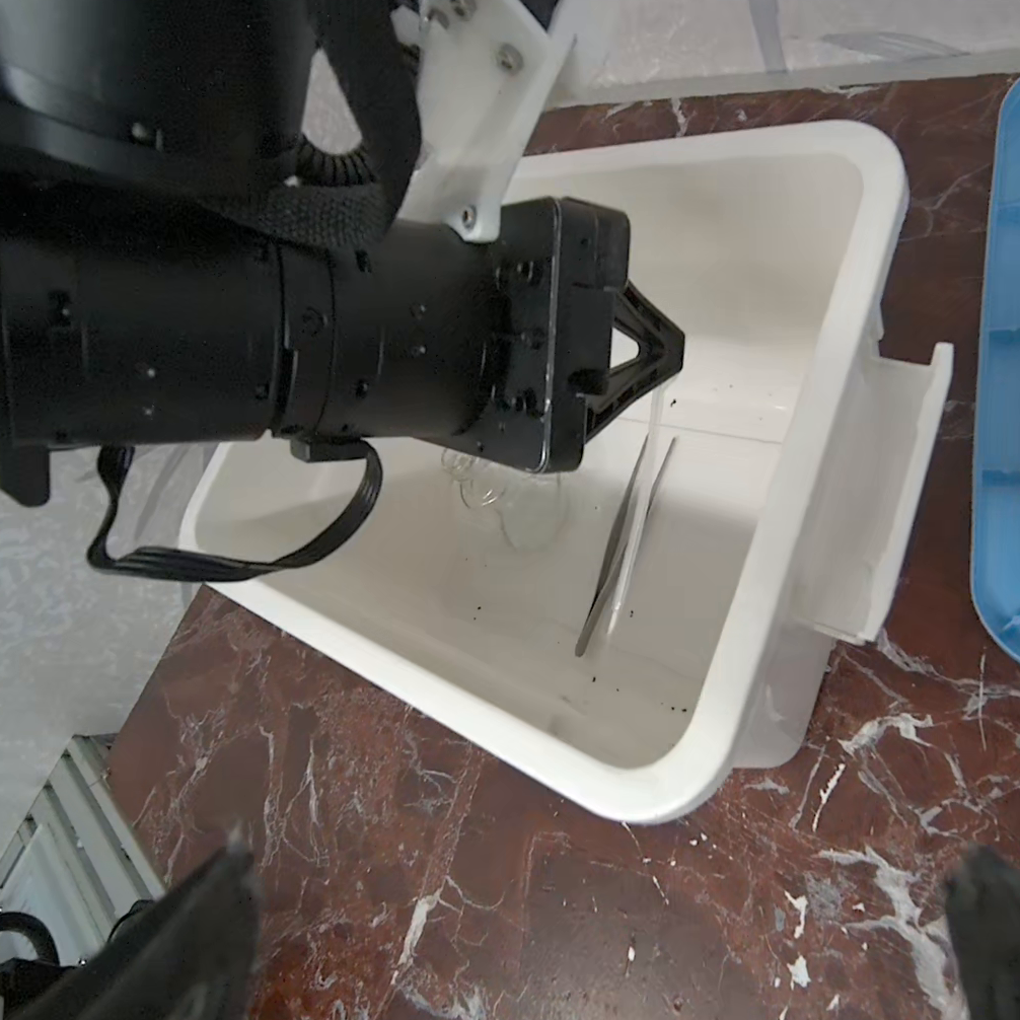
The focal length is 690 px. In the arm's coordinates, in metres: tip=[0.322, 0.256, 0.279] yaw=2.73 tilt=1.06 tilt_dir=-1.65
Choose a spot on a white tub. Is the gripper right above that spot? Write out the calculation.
White tub: at (765, 211)
Where the gripper would land: (894, 881)
Gap right in the picture ≈ 0.020 m (as if seen from straight overhead; perspective puts the point's pixel left of the landing spot)
Gap up in the picture ≈ 0.227 m
Picture right, in the arm's axes = (cos(yaw), sin(yaw)) = (cos(2.73), sin(2.73)) = (-0.916, 0.400)
Picture up, in the arm's axes = (-sin(yaw), cos(yaw)) = (-0.400, -0.916)
Move = gap right · picture right + gap up · picture up = 0.020 · (-0.916, 0.400) + 0.227 · (-0.400, -0.916) = (-0.109, -0.200) m
Goal = tip + move = (0.322, 0.256) + (-0.109, -0.200) = (0.213, 0.056) m
Distance to move = √((-0.109)² + (-0.200)²) = 0.228 m
Lined up (within 0.02 m)? 0.228 ≥ 0.02, so no
